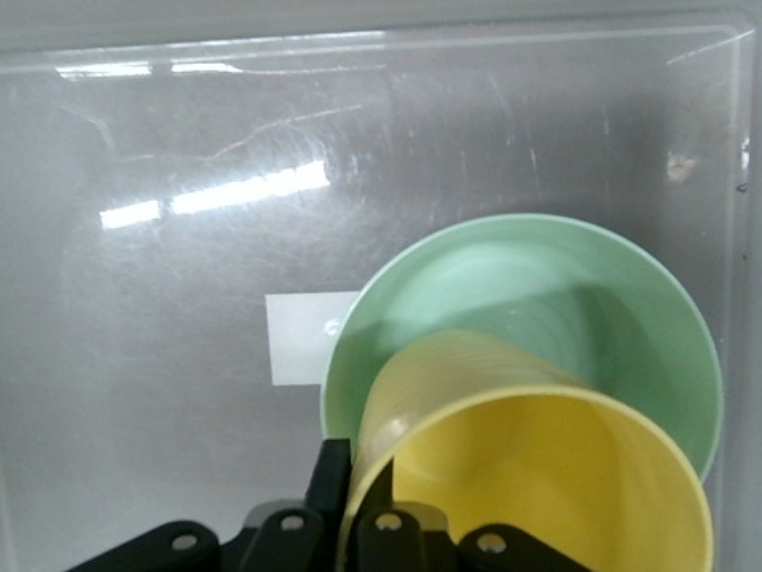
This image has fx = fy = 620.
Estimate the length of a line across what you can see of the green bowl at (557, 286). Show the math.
Physical size ≈ 11.6 cm
Opposite edges: (344, 321), (716, 354)
Size in pixels = sqrt((716 - 344)^2 + (354 - 321)^2) = 373 px
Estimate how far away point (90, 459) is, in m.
0.245
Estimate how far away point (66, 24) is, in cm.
19.7
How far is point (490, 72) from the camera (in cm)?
21.4
